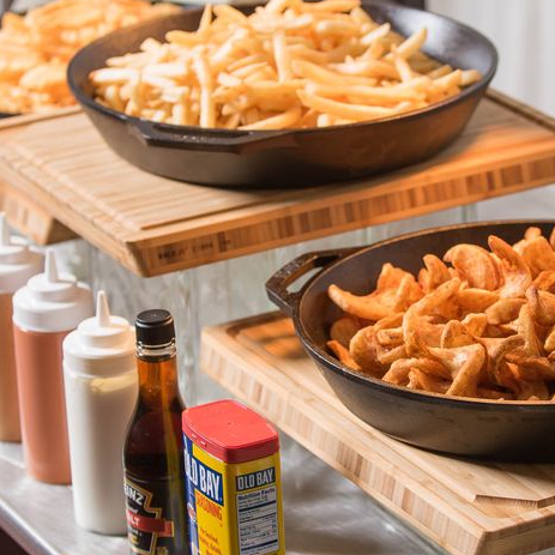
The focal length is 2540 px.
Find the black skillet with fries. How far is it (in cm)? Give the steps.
Pixel: (285, 89)
Endpoints: (79, 101), (492, 77)
Size in pixels = √((492 − 79)² + (101 − 77)²) = 414 px
True size ≈ 35.6 cm
Distance = focal length × true size ÷ size in pixels = 2540 × 35.6 ÷ 414 = 218.4 cm
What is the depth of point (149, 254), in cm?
206.8
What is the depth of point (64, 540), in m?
2.063
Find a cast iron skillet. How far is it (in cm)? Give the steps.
Pixel: (289, 144)
Endpoints: (100, 128), (483, 92)
Size in pixels = √((483 − 100)² + (128 − 92)²) = 385 px
True size ≈ 32.7 cm
Distance = focal length × true size ÷ size in pixels = 2540 × 32.7 ÷ 385 = 215.7 cm
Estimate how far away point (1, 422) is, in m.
2.226
